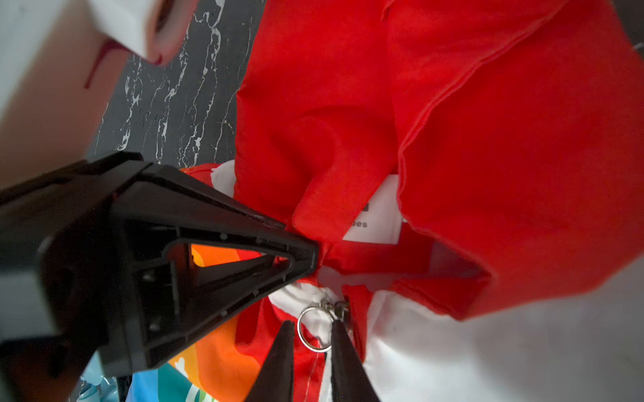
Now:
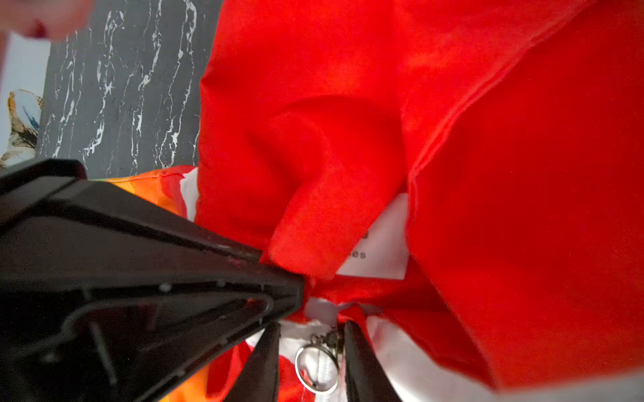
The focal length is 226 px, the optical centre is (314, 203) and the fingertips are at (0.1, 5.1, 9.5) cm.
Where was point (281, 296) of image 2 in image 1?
[300, 258]
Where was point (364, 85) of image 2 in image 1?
[364, 96]
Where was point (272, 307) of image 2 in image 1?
[294, 267]
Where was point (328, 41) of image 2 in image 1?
[337, 64]
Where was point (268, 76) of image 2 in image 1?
[288, 88]
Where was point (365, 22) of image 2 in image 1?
[363, 49]
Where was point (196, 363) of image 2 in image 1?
[234, 307]
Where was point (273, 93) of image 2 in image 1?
[294, 103]
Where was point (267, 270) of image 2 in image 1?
[291, 235]
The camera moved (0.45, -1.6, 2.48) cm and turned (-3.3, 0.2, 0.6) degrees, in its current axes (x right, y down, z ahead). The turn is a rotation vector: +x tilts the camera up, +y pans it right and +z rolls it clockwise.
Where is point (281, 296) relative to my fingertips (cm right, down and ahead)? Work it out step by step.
Same point in image 1: (300, 258)
Lens distortion: small
With the camera's turn undone = (300, 258) rotated by (3.3, -0.2, -0.6) degrees = (300, 245)
Disparity in y = 245 - 296 = -51 px
Pixels from centre = 245 - 203 = 42 px
Depth = (focal length * move down - pixels from centre * move ahead) / disparity = (226 * (-1.6) - 42 * 2.48) / (-51) = (-361.6 - 104.16) / (-51) = -465.76 / (-51) = 9.1 cm
Right of the camera: about -1.3 cm
Down from the camera: about 3.5 cm
From the fingertips = (right, down, depth) - fingertips = (-1.3, 3.5, 9.1) - (0.1, 5.1, 9.5) = (-1.4, -1.6, -0.4) cm
Would closing now pinch that exact spot? maybe
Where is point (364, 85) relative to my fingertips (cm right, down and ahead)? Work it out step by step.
Same point in image 1: (364, 96)
Lens distortion: small
With the camera's turn undone = (364, 96) rotated by (3.3, -0.2, -0.6) degrees = (363, 79)
Disparity in y = 79 - 85 = -6 px, too small to triangulate
Depth: about 8.4 cm
Right of the camera: about 1.9 cm
Down from the camera: about -4.1 cm
From the fingertips = (right, down, depth) - fingertips = (1.9, -4.1, 8.4) - (0.1, 5.1, 9.5) = (1.8, -9.2, -1.1) cm
Would closing now pinch that exact spot? no
